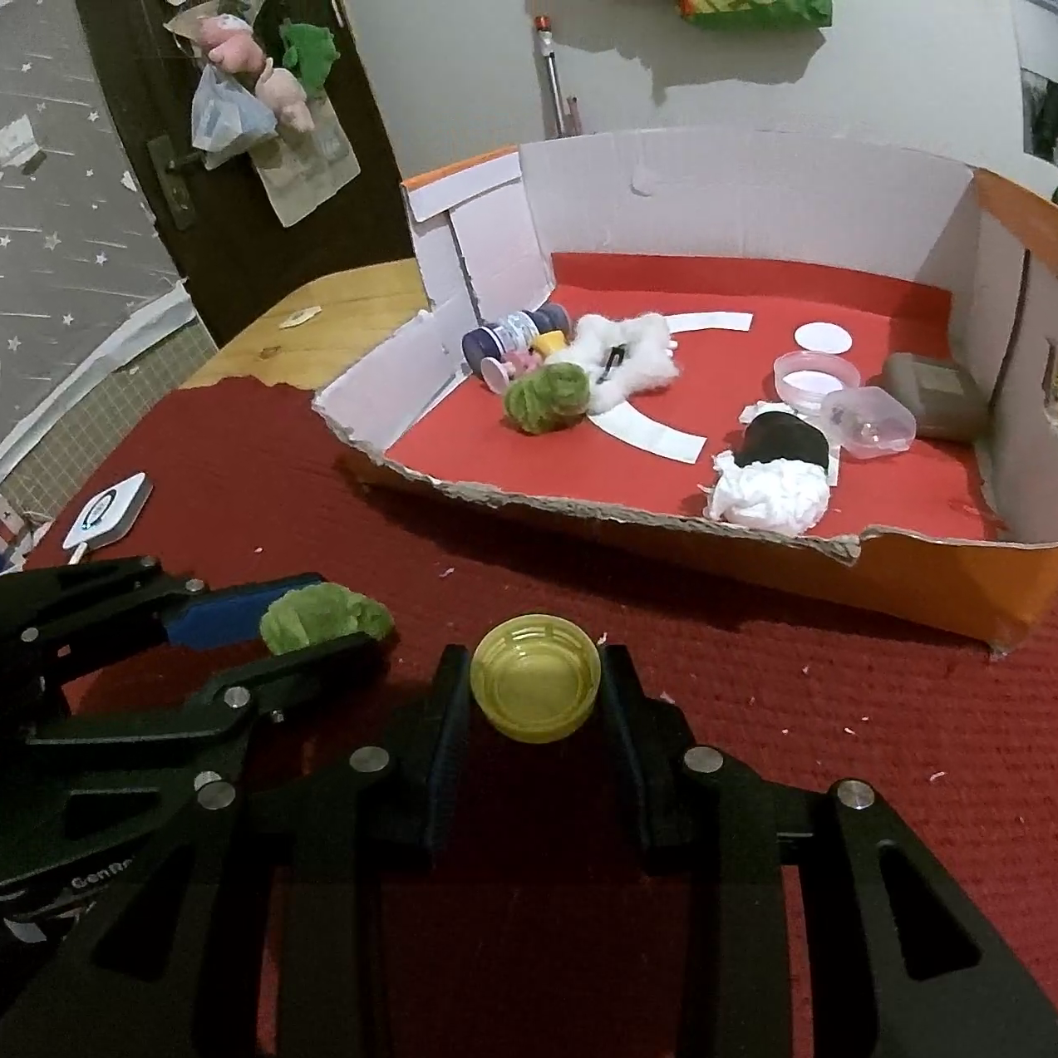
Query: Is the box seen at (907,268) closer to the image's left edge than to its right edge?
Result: no
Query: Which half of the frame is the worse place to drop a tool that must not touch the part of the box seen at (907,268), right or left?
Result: right
